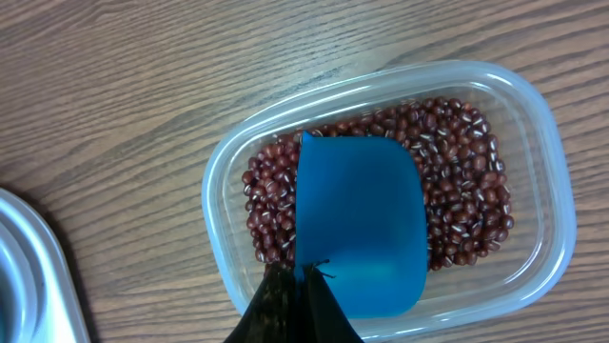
Input: the depth at pixel (32, 70)?
A. 22.6 cm B. 40.4 cm C. 12.6 cm
Output: A. 22.6 cm
Input: Please compare pixel (292, 30) and pixel (343, 102) and say which is nearer to the camera.
A. pixel (343, 102) B. pixel (292, 30)
Output: A. pixel (343, 102)
Input: Quick sanity check: pixel (183, 50) more than 33 cm out from the camera?
A. No B. Yes
Output: A. No
Input: Which has the lower depth value, pixel (283, 281) or pixel (213, 95)?
A. pixel (283, 281) B. pixel (213, 95)
Output: A. pixel (283, 281)
Input: need distance pixel (183, 50) to pixel (283, 281)
A. 74.9 cm B. 9.5 cm C. 18.9 cm D. 37.6 cm
Output: C. 18.9 cm
Input: What distance separates pixel (537, 23) from the camera?
A. 8.7 cm B. 18.5 cm C. 4.1 cm
Output: B. 18.5 cm
